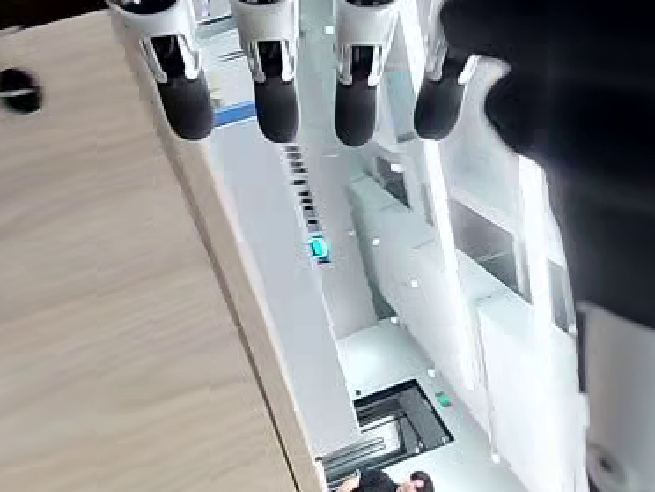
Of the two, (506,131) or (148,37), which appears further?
(148,37)

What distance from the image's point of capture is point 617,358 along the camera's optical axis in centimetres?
6.1

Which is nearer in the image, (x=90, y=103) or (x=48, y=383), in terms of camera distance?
(x=90, y=103)

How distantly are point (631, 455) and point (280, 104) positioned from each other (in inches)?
5.63

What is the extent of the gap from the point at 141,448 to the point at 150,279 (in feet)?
0.439

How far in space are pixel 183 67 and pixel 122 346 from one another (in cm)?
26.2

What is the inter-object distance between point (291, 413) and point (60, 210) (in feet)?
0.680

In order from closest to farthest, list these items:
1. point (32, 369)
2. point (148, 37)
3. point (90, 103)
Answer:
point (148, 37), point (90, 103), point (32, 369)

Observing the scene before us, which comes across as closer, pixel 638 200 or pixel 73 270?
pixel 638 200

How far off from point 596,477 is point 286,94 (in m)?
0.141

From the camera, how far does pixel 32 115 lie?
11.62 inches

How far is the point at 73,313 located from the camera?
0.343 meters

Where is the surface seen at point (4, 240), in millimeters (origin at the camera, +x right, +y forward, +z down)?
(-189, 318, -4)

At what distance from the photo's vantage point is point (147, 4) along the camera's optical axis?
0.108 meters

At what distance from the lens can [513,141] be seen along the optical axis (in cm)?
6.1

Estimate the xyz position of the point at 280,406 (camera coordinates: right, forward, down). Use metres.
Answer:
(-0.034, 0.390, 0.115)

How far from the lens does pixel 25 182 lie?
30.8cm

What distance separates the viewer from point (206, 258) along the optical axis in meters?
0.346

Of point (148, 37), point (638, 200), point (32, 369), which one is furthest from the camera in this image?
point (32, 369)

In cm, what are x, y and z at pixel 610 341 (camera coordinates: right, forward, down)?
(3.2, 6.0, 1.1)

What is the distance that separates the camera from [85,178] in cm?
31.4

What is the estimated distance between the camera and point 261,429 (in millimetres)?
404
